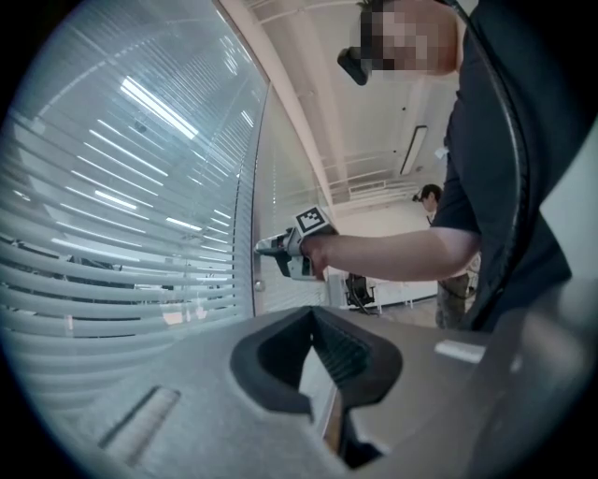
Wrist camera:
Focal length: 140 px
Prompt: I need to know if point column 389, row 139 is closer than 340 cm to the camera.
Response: Yes.

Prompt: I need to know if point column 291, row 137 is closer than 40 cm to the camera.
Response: No.

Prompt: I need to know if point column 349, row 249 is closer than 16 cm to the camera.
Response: No.

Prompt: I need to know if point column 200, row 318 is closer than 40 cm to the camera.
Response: Yes.

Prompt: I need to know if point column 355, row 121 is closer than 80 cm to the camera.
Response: No.

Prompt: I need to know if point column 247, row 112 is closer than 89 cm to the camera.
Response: Yes.

